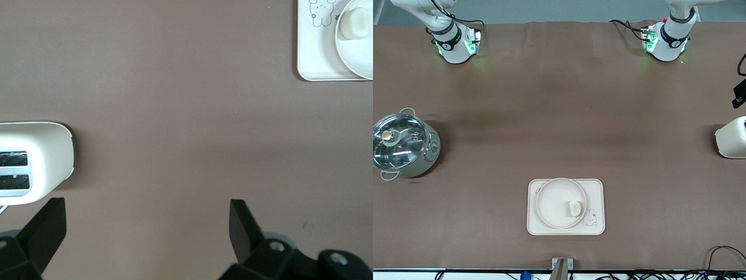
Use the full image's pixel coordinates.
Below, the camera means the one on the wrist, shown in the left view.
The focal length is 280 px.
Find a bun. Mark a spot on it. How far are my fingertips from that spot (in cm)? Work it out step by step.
Where the fingertips would meet: pixel (147, 215), depth: about 16.4 cm
Bun: pixel (353, 22), depth: about 58.2 cm
Forward = object depth - fingertip depth = 58.2 - 16.4 = 41.8 cm
Right of the fingertips: about 40.8 cm
Down from the fingertips: about -24.7 cm
Straight-line distance = sqrt(forward^2 + right^2 + down^2) = sqrt(41.8^2 + 40.8^2 + (-24.7)^2) = 63.4 cm
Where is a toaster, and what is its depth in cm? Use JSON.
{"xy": [47, 161], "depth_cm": 50.7}
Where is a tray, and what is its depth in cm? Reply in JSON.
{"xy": [310, 57], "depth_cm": 62.9}
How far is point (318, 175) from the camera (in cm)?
65.0
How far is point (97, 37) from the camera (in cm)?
62.4
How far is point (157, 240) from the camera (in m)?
0.66
